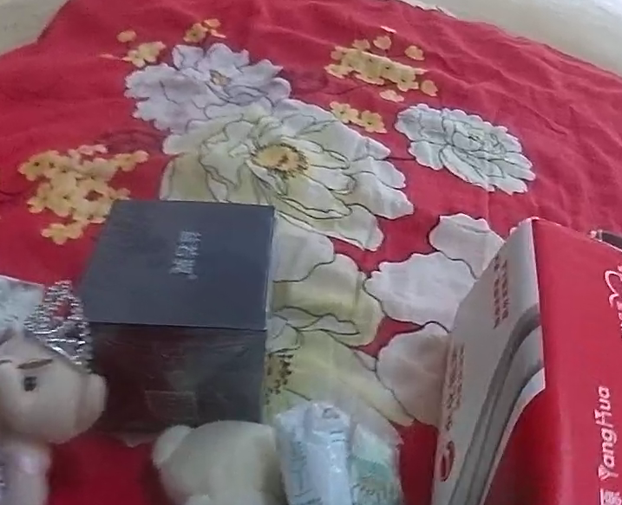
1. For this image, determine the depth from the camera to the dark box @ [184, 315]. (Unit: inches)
Approx. 7.2 in.
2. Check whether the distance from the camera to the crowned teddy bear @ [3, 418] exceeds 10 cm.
Yes.
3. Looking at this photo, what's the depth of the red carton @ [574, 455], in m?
Approx. 0.129 m.
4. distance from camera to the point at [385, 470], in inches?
Approx. 7.3 in.
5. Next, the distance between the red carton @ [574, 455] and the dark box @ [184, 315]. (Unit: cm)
Approx. 13.3 cm.
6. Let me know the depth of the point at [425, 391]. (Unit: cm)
Approx. 23.3 cm.
